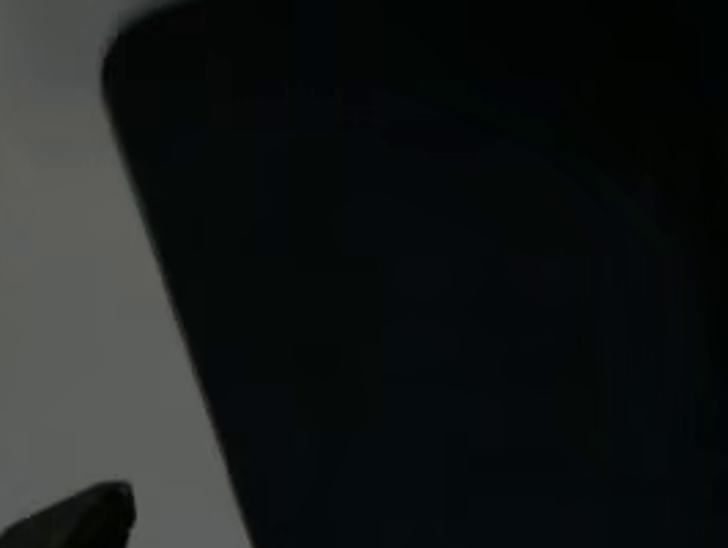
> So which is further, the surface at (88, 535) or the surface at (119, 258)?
The surface at (119, 258).
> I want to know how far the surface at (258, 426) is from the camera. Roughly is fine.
0.56 m.
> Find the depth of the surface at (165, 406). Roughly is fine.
0.56 m.
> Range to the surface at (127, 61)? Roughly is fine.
0.55 m.
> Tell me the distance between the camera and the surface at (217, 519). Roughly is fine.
0.57 m.
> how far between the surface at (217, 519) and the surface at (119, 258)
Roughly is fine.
0.14 m.
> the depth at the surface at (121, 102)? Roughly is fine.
0.55 m.
